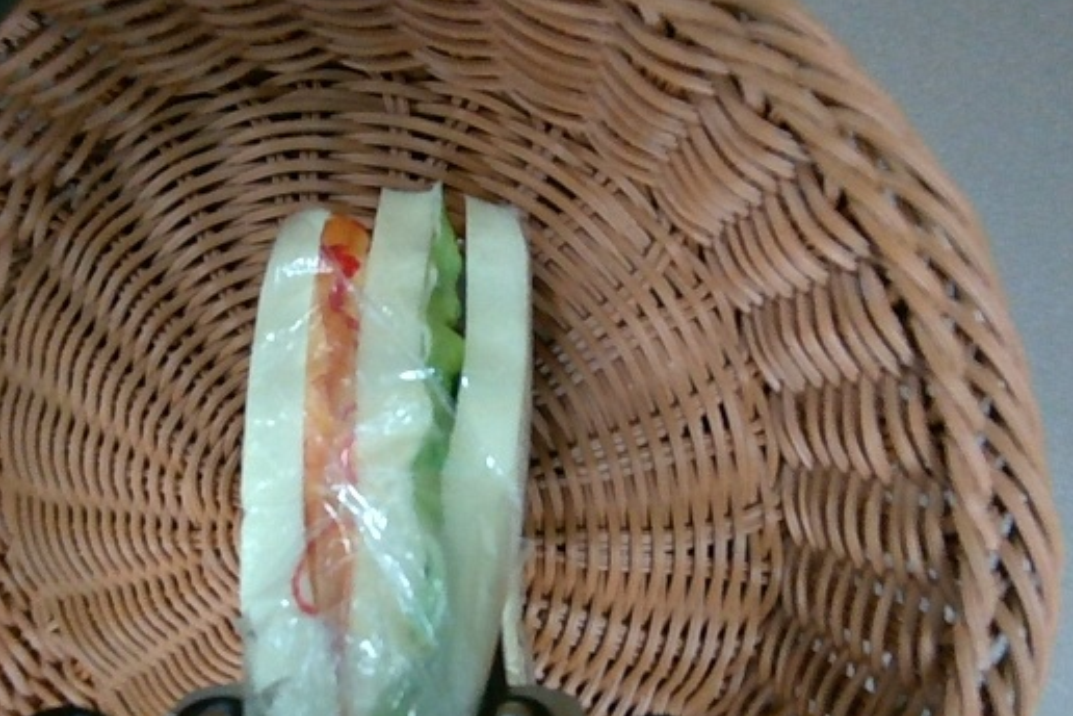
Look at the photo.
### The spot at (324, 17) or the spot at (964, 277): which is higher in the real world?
the spot at (964, 277)

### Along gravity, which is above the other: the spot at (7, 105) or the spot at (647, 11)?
the spot at (647, 11)

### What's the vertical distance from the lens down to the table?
about 201mm

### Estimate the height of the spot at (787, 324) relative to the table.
about 27mm

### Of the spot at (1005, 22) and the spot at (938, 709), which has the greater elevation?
the spot at (938, 709)

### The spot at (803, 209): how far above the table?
about 42mm

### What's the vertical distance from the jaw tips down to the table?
about 60mm

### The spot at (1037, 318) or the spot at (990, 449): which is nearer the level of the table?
the spot at (1037, 318)

